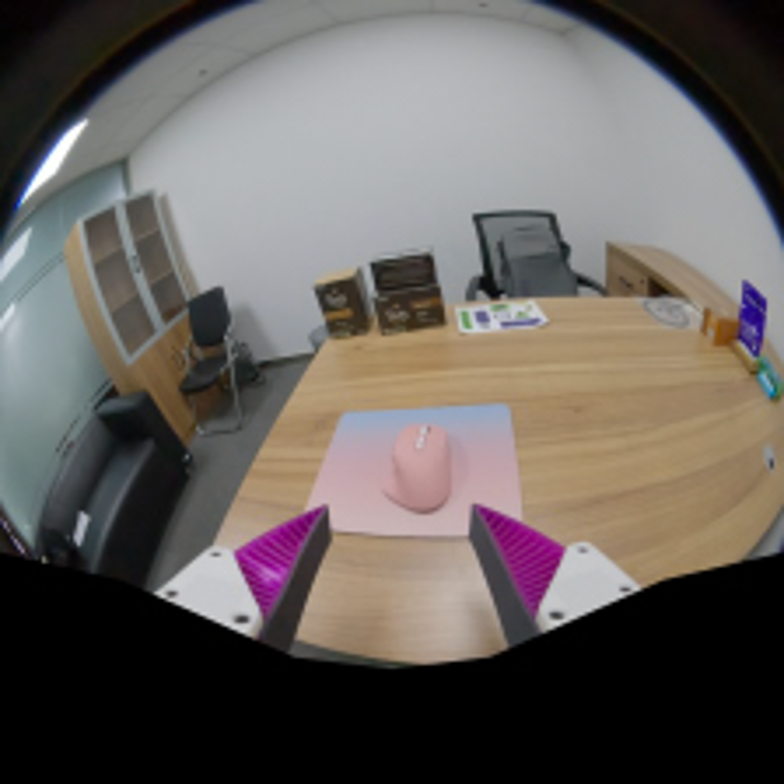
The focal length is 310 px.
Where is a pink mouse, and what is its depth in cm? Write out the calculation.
Position in the image: (421, 477)
Edges: (393, 469), (449, 469)
Apparent size = 449 - 393 = 56 px
True size: about 6.2 cm
Depth = focal length * true size / apparent size = 310 * 6.2 / 56 = 34.3 cm
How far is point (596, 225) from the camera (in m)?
1.347
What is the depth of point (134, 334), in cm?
140.0
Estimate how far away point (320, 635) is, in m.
0.225
